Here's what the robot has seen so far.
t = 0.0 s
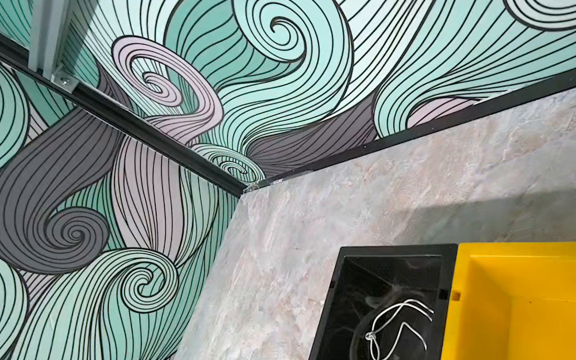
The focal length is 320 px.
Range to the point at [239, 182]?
It's 86cm away.
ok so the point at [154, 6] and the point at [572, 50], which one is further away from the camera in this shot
It's the point at [154, 6].
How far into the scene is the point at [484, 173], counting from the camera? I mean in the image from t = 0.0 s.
Its depth is about 30cm.
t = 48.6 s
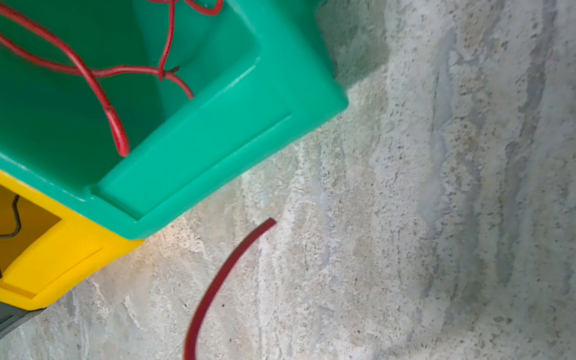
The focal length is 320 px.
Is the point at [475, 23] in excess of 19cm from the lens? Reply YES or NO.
NO
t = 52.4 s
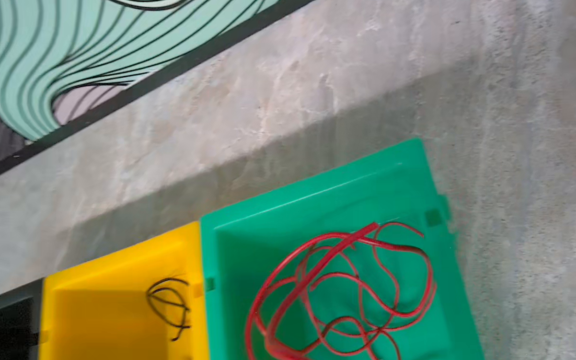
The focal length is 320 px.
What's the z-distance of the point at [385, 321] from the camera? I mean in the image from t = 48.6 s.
The camera is 12cm from the point at [385, 321].
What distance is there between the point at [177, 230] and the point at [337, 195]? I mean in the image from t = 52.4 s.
Approximately 9cm.
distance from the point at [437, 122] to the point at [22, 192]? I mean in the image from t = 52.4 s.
~46cm
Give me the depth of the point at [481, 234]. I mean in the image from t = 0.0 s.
It's about 27cm away.
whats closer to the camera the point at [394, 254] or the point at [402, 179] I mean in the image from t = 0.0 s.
Looks like the point at [394, 254].
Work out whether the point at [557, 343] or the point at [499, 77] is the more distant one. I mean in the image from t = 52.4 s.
I think the point at [499, 77].
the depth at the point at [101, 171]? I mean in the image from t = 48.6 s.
Roughly 16cm.
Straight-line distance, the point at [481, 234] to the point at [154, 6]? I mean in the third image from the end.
Around 48cm.
